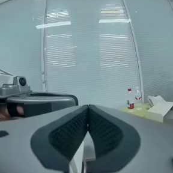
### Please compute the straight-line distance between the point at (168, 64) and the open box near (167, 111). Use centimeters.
About 87.3 cm

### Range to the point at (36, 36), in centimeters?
About 86.8 cm

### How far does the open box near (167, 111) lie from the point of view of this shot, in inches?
About 21.8 in

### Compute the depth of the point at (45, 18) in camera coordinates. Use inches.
About 33.2 in

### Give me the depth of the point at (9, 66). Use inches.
About 35.3 in

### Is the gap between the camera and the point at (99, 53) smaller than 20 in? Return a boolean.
False

